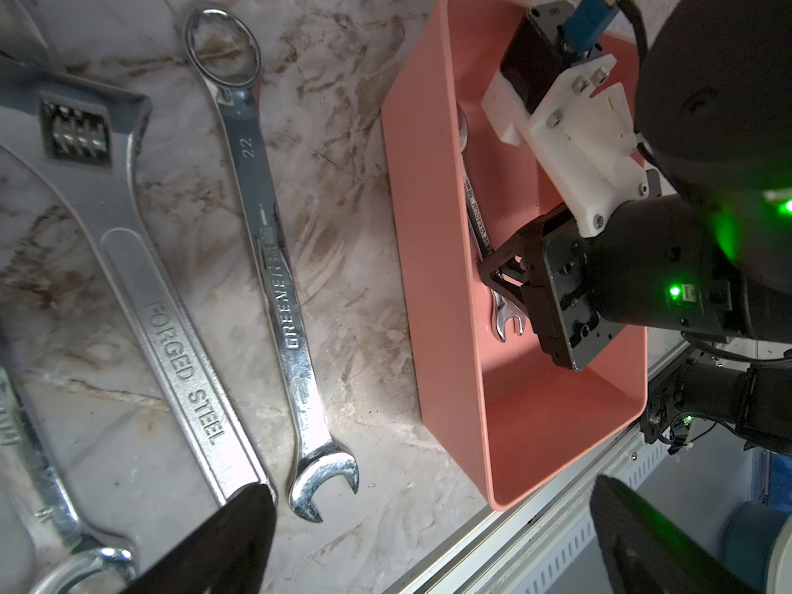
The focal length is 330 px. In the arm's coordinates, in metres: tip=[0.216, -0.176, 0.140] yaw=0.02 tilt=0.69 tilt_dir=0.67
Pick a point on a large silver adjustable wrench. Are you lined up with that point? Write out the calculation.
Large silver adjustable wrench: at (68, 122)
Going straight down, the gripper lands at: (319, 383)
Error right in the image: about -0.095 m
Error up in the image: about 0.116 m
Image right, in the arm's axes = (cos(yaw), sin(yaw)) = (cos(0.02), sin(0.02)) = (1.000, 0.020)
Image up, in the arm's axes = (-sin(yaw), cos(yaw)) = (-0.020, 1.000)
Move = error right * image right + error up * image up = -0.095 * (1.000, 0.020) + 0.116 * (-0.020, 1.000) = (-0.097, 0.114) m
Target = tip + move = (0.216, -0.176) + (-0.097, 0.114) = (0.119, -0.062) m
Distance to move = sqrt((-0.097)^2 + 0.114^2) = 0.150 m
Lined up (within 0.02 m)? 0.150 >= 0.02, so no
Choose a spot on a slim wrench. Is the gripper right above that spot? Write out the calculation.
Slim wrench: at (325, 461)
Going straight down, the gripper lands at: (319, 383)
Error right in the image: about 0.002 m
Error up in the image: about -0.046 m
Image right, in the arm's axes = (cos(yaw), sin(yaw)) = (cos(0.02), sin(0.02)) = (1.000, 0.020)
Image up, in the arm's axes = (-sin(yaw), cos(yaw)) = (-0.020, 1.000)
Move = error right * image right + error up * image up = 0.002 * (1.000, 0.020) + (-0.046) * (-0.020, 1.000) = (0.003, -0.046) m
Target = tip + move = (0.216, -0.176) + (0.003, -0.046) = (0.219, -0.222) m
Distance to move = sqrt(0.003^2 + (-0.046)^2) = 0.046 m
Lined up (within 0.02 m)? 0.046 >= 0.02, so no
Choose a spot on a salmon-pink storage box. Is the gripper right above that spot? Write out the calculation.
Salmon-pink storage box: at (516, 415)
Going straight down, the gripper lands at: (319, 383)
Error right in the image: about 0.139 m
Error up in the image: about -0.041 m
Image right, in the arm's axes = (cos(yaw), sin(yaw)) = (cos(0.02), sin(0.02)) = (1.000, 0.020)
Image up, in the arm's axes = (-sin(yaw), cos(yaw)) = (-0.020, 1.000)
Move = error right * image right + error up * image up = 0.139 * (1.000, 0.020) + (-0.041) * (-0.020, 1.000) = (0.140, -0.038) m
Target = tip + move = (0.216, -0.176) + (0.140, -0.038) = (0.356, -0.214) m
Distance to move = sqrt(0.140^2 + (-0.038)^2) = 0.145 m
Lined up (within 0.02 m)? 0.145 >= 0.02, so no
